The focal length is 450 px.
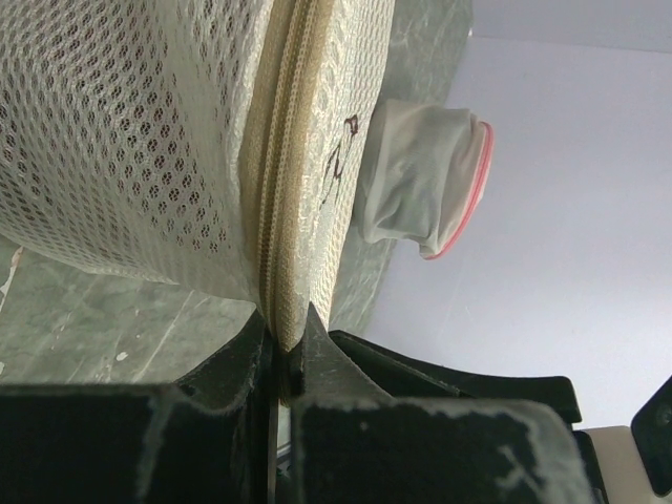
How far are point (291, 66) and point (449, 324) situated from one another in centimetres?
70.9

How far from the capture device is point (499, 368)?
0.72m

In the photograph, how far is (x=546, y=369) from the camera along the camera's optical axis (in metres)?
0.70

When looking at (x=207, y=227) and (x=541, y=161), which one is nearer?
(x=207, y=227)

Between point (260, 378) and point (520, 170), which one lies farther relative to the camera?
point (520, 170)

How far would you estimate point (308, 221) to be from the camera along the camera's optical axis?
102mm

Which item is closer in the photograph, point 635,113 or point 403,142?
point 403,142

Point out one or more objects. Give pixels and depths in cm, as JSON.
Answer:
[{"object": "zip", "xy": [284, 169], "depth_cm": 9.5}]

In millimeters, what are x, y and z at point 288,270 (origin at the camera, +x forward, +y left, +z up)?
(103, 11, -4)

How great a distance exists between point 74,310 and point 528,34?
80.7 centimetres

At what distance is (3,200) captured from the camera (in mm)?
150

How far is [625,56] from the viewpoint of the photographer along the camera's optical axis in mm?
732

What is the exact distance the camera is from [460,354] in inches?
29.25

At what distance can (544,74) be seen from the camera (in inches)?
30.29

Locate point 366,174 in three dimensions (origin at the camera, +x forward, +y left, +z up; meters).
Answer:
(0.436, -0.029, 0.074)

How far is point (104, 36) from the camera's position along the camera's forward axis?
0.375 ft

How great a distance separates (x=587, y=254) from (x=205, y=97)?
2.399 feet

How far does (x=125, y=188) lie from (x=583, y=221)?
73.5 centimetres
